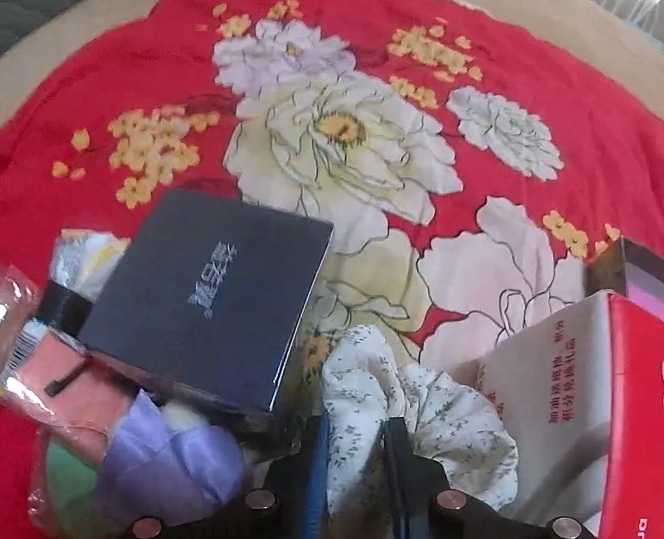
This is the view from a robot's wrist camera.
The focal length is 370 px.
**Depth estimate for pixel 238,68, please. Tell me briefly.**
29.7 centimetres.

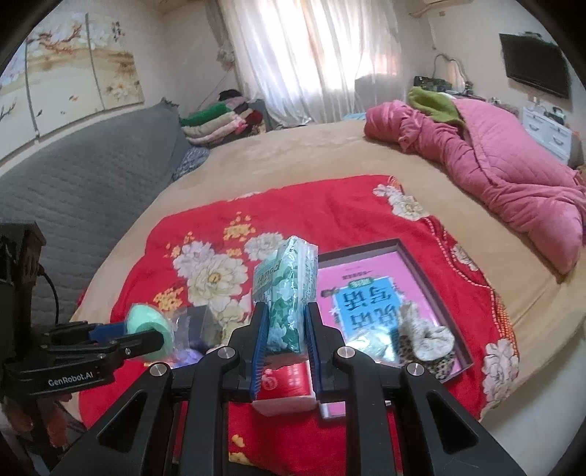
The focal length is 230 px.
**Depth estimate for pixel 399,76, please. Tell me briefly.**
207.6 centimetres.

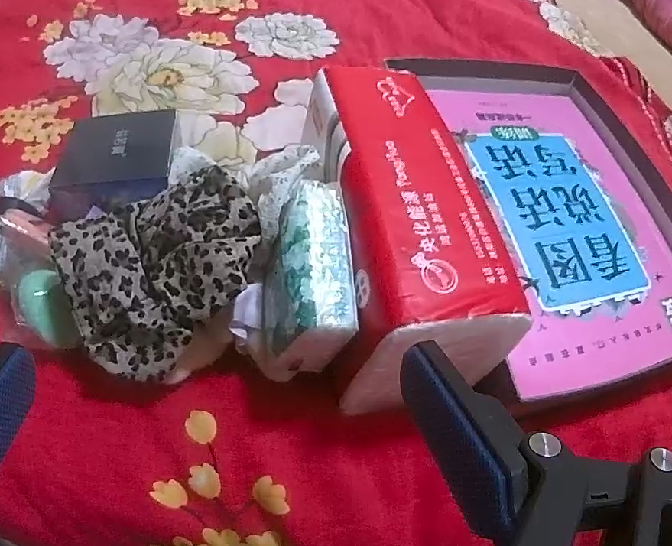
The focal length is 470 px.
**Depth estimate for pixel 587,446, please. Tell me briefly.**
23.4 centimetres.

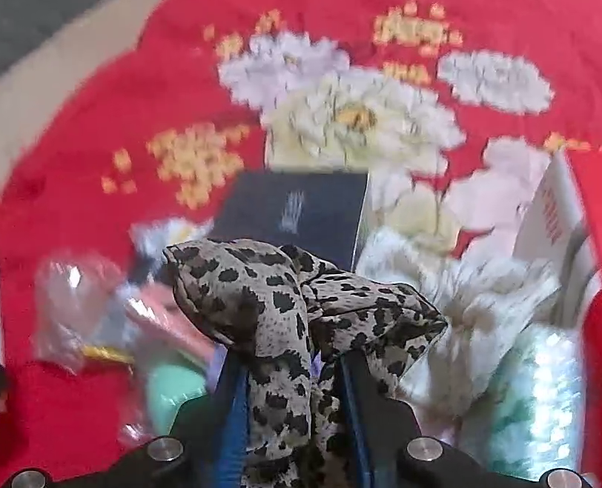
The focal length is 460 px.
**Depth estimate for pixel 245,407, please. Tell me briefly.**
9.8 centimetres.

